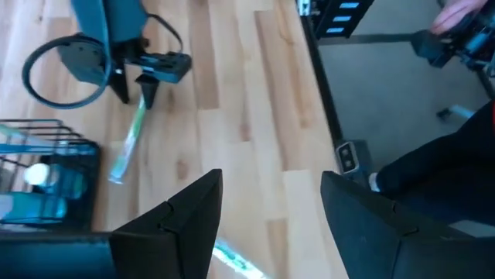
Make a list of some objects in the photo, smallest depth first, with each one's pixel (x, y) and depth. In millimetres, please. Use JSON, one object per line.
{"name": "black wire basket", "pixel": [49, 171], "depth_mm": 272}
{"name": "blue bottle with white cap", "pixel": [57, 180], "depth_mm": 288}
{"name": "teal bottle", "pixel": [28, 208], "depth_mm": 289}

